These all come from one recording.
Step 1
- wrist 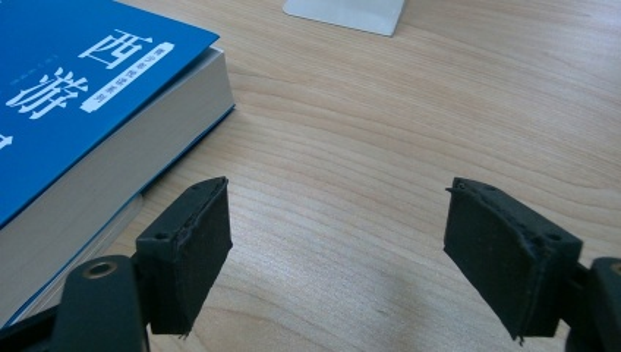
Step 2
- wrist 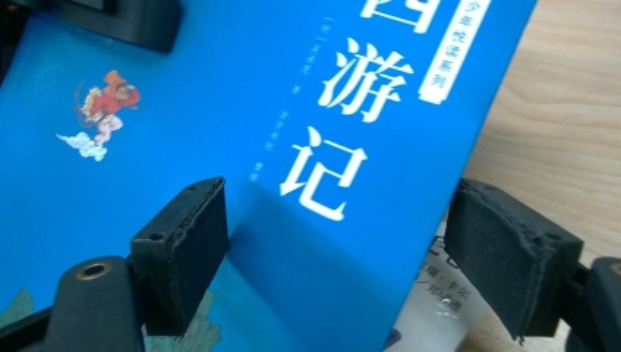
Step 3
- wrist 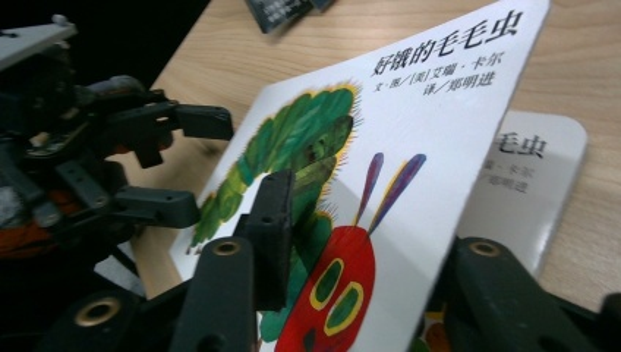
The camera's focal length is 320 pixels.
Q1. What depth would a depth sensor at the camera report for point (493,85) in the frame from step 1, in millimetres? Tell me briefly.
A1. Looks like 185 mm.

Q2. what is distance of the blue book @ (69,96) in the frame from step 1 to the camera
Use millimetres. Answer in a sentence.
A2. It's about 123 mm away.

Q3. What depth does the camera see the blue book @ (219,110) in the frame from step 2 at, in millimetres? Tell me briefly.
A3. Approximately 133 mm.

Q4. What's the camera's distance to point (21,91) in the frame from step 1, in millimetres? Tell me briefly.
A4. About 127 mm from the camera.

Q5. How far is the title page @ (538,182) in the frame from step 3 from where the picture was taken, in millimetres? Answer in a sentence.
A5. It's about 110 mm away.

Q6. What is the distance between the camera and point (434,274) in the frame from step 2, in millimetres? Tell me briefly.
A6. 117 mm or so.

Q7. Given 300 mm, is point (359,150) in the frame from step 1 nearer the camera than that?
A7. Yep.

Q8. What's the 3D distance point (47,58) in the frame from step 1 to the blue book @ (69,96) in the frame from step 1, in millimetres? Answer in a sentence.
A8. I get 34 mm.

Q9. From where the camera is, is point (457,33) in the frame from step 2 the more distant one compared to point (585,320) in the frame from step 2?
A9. Yep.

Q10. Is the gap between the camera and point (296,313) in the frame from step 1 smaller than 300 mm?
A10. Yep.

